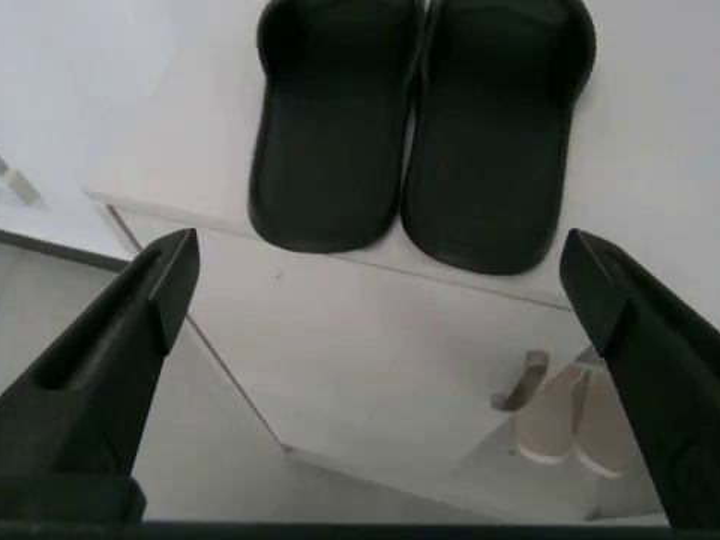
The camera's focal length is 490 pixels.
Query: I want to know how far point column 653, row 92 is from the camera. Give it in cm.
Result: About 33.6 centimetres.
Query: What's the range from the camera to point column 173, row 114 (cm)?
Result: About 30.5 centimetres.
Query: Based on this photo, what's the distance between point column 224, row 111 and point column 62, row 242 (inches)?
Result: About 38.0 inches.
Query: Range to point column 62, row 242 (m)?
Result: About 1.078 metres.
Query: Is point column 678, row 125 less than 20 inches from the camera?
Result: Yes.
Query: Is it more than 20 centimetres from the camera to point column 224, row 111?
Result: Yes.
